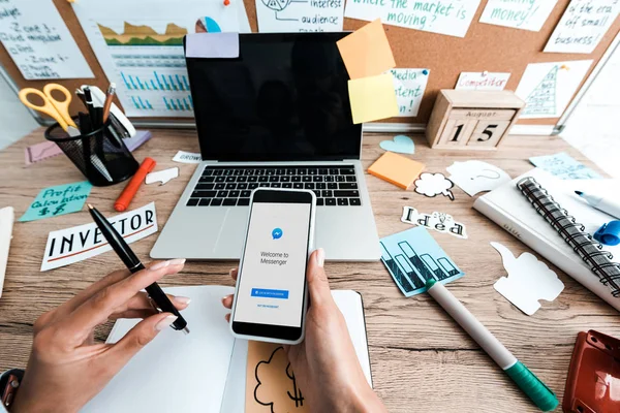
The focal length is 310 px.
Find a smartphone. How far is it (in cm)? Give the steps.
Position in the image: (274, 266)
Endpoints: (264, 341), (286, 190)
Apparent size = √((286 − 264)² + (341 − 190)²) = 153 px
Physical size ≈ 15.2 cm
Depth = focal length × physical size / apparent size = 310 × 15.2 / 153 = 30.8 cm
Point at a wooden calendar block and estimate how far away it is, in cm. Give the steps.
Position in the image: (472, 118)
Endpoints: (427, 128), (524, 105)
Apparent size = √((524 − 427)² + (128 − 105)²) = 100 px
Physical size ≈ 15.5 cm
Depth = focal length × physical size / apparent size = 310 × 15.5 / 100 = 48.0 cm
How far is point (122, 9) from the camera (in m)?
0.449
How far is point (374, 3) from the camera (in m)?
0.439
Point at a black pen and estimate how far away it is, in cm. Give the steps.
Position in the image: (136, 267)
Endpoints: (88, 203), (187, 332)
Apparent size = √((187 − 88)² + (332 − 203)²) = 163 px
Physical size ≈ 14.6 cm
Depth = focal length × physical size / apparent size = 310 × 14.6 / 163 = 27.8 cm
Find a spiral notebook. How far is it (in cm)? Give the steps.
Position in the image: (559, 226)
Endpoints: (506, 183), (619, 278)
Apparent size = √((619 − 506)² + (278 − 183)²) = 148 px
Physical size ≈ 17.2 cm
Depth = focal length × physical size / apparent size = 310 × 17.2 / 148 = 36.0 cm
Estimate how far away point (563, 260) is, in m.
0.336
